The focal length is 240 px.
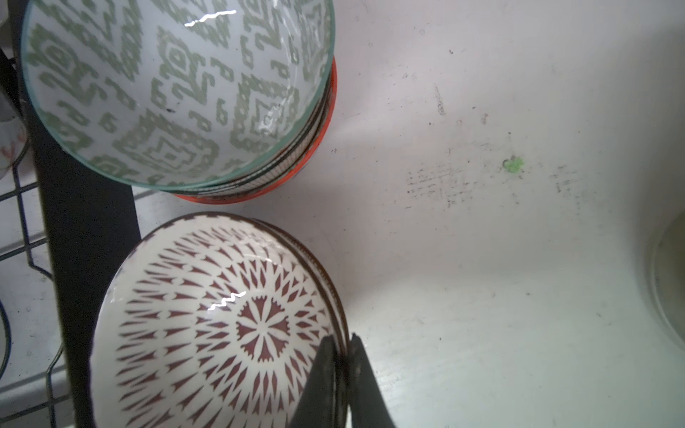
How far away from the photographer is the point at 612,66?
17.2 centimetres

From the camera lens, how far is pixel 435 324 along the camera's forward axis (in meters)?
0.16

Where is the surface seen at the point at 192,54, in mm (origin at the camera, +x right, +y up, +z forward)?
(-84, 83, 136)

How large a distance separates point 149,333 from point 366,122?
174 millimetres

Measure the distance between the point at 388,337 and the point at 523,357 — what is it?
87 mm

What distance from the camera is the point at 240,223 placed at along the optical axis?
4.15 inches

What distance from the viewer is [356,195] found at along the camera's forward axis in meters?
0.17

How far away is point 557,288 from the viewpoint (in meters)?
0.16

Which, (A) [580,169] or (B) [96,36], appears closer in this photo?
(B) [96,36]

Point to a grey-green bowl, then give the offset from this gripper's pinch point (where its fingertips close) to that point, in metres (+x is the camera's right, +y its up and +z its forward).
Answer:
(177, 88), offset (-0.090, 0.114, 0.040)

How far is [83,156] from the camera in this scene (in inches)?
3.42

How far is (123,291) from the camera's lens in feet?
0.37

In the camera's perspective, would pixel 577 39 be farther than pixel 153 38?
Yes

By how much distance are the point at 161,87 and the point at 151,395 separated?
0.15 meters

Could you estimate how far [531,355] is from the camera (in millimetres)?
154

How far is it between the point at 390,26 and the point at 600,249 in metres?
0.21

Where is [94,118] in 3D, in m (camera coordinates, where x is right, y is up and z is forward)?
(-0.104, 0.036, 0.101)

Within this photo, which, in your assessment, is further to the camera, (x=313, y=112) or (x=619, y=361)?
(x=619, y=361)
